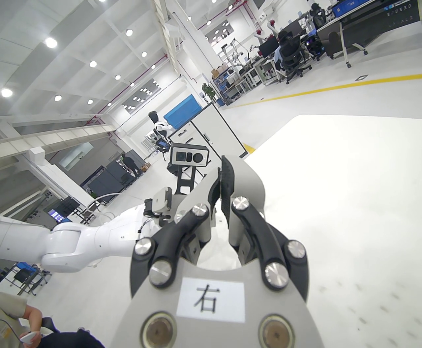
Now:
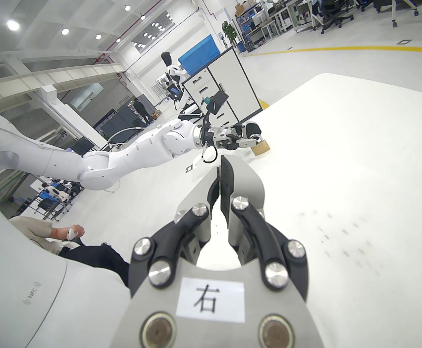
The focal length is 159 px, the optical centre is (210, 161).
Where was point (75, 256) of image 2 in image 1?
[49, 345]
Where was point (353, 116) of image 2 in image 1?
[347, 152]
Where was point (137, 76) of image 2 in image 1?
[127, 134]
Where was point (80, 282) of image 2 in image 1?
out of view
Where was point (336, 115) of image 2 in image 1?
[327, 153]
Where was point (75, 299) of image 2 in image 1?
out of view
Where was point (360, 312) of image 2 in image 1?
out of view
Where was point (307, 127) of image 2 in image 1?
[300, 169]
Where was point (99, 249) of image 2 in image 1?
[75, 337]
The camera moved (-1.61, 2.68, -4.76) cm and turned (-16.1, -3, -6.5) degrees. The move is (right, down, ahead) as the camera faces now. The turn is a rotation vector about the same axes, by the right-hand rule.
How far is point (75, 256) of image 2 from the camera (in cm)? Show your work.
Match in image 1: (49, 345)
Lens distortion: too large to triangulate
Depth ≈ 80.9 cm
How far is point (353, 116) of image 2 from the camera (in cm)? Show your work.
Match in image 1: (347, 152)
Lens distortion: too large to triangulate
Depth ≈ 31.4 cm
